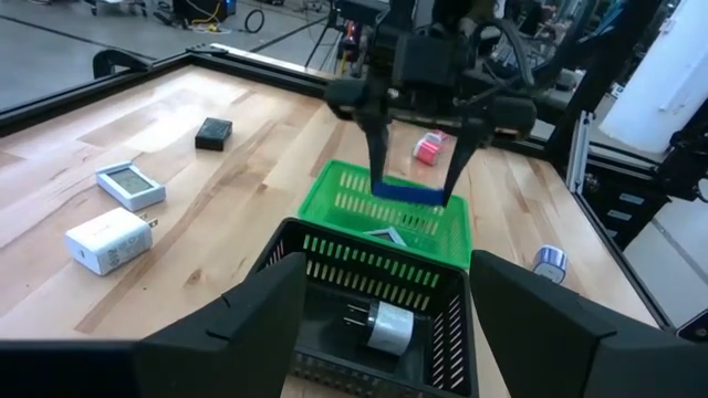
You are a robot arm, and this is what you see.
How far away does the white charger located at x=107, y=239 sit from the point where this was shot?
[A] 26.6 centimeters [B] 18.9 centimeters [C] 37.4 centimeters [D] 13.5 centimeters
[A] 26.6 centimeters
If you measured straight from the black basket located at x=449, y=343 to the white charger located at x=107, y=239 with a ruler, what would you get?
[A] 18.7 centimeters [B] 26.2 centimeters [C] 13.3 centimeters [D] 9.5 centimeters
[B] 26.2 centimeters
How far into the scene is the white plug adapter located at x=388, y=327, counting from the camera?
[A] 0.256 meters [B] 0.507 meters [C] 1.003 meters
[A] 0.256 meters
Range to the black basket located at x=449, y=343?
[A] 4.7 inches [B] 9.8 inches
[B] 9.8 inches
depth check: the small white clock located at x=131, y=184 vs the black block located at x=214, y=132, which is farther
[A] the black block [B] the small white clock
[A] the black block
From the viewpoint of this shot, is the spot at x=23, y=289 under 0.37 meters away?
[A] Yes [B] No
[A] Yes
